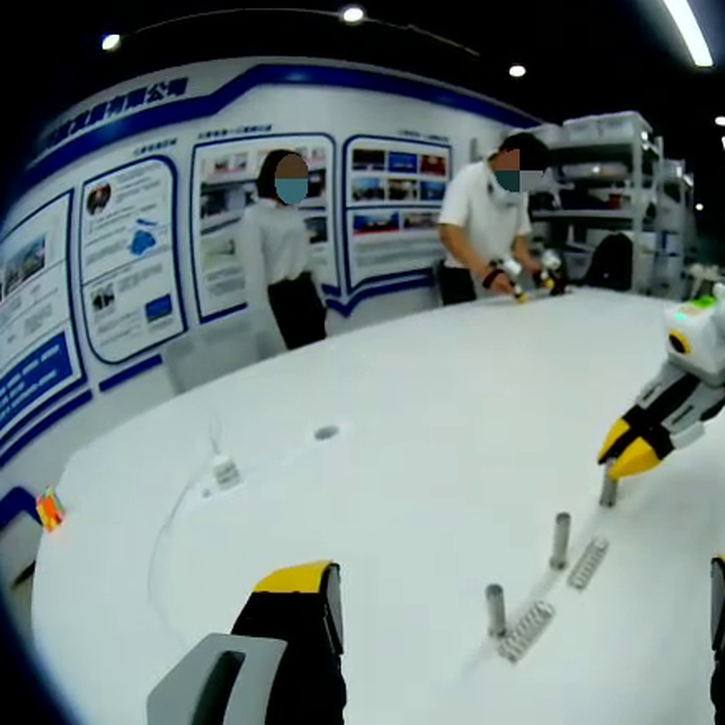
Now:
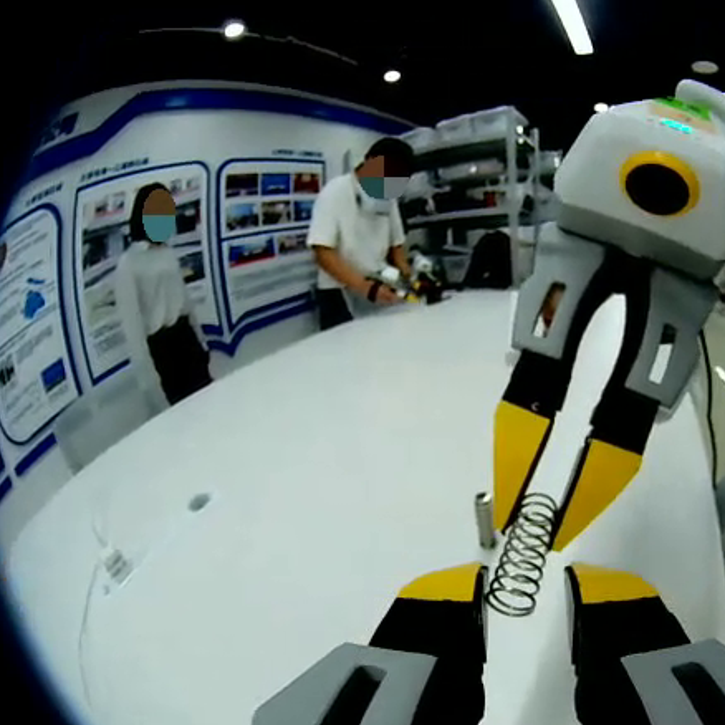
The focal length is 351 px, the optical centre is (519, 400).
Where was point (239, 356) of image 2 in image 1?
[356, 318]
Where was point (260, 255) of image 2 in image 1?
[384, 227]
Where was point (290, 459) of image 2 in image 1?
[424, 411]
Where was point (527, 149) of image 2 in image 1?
[651, 156]
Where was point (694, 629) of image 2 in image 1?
out of view
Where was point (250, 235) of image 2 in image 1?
[376, 208]
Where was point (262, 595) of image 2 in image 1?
[389, 518]
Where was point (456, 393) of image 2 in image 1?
[581, 379]
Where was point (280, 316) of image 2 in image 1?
[399, 287]
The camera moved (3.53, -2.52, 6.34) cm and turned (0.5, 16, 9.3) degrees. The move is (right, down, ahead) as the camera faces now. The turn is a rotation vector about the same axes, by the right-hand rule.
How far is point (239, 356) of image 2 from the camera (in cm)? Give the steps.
Same point in image 1: (356, 318)
Lens distortion: too large to triangulate
Estimated depth ≈ 168.2 cm
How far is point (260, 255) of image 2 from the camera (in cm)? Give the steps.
Same point in image 1: (384, 227)
Lens distortion: too large to triangulate
Estimated depth ≈ 167.2 cm
